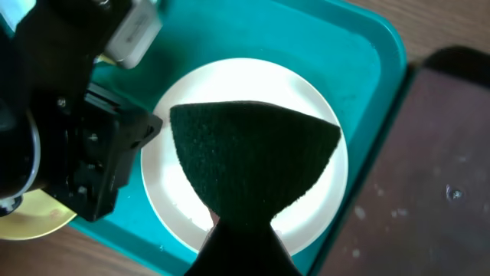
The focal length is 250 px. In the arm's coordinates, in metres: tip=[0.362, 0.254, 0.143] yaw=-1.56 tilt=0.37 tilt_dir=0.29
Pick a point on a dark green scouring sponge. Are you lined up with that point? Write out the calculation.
Dark green scouring sponge: pixel (256, 148)
Going straight down, the gripper lands at: (260, 162)
Gap right in the image ≈ 0.006 m
Gap up in the image ≈ 0.033 m
Image right, in the arm's axes = (cos(yaw), sin(yaw)) = (cos(-1.56), sin(-1.56)) = (0.011, -1.000)
Image up, in the arm's axes = (-sin(yaw), cos(yaw)) = (1.000, 0.011)
Move = gap right × image right + gap up × image up = 0.006 × (0.011, -1.000) + 0.033 × (1.000, 0.011) = (0.033, -0.006) m
Goal = tip + move = (0.362, 0.254) + (0.033, -0.006) = (0.395, 0.248) m
Length of the move = √(0.033² + (-0.006)²) = 0.034 m
Lined up (within 0.02 m)? 0.034 ≥ 0.02, so no
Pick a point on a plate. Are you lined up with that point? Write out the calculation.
Plate: pixel (233, 79)
Going straight down, the gripper lands at: (260, 162)
Gap right in the image ≈ -0.025 m
Gap up in the image ≈ 0.078 m
Image right, in the arm's axes = (cos(yaw), sin(yaw)) = (cos(-1.56), sin(-1.56)) = (0.011, -1.000)
Image up, in the arm's axes = (-sin(yaw), cos(yaw)) = (1.000, 0.011)
Move = gap right × image right + gap up × image up = -0.025 × (0.011, -1.000) + 0.078 × (1.000, 0.011) = (0.078, 0.026) m
Goal = tip + move = (0.362, 0.254) + (0.078, 0.026) = (0.440, 0.280) m
Length of the move = √(0.078² + 0.026²) = 0.082 m
Lined up (within 0.02 m)? 0.082 ≥ 0.02, so no
